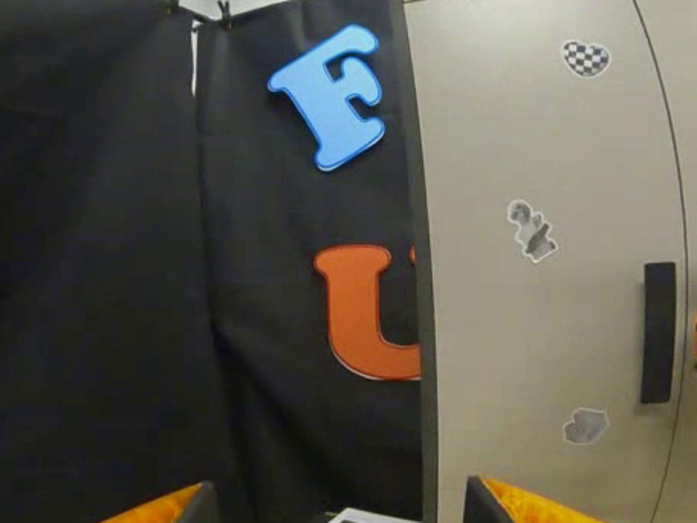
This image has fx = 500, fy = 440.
Estimate the true distance between the beige shoe cabinet at (538, 332) and the spot at (382, 323). (in mm) Number only. -> 548
what is distance of the beige shoe cabinet at (538, 332) to the camera
(in mm) Number only. -> 439
What's the straight distance from the spot at (651, 363) over to the spot at (606, 78), in mm? Number only. -> 314
Need to know the nearer one: the spot at (450, 135) or the spot at (318, 288). -> spot at (450, 135)
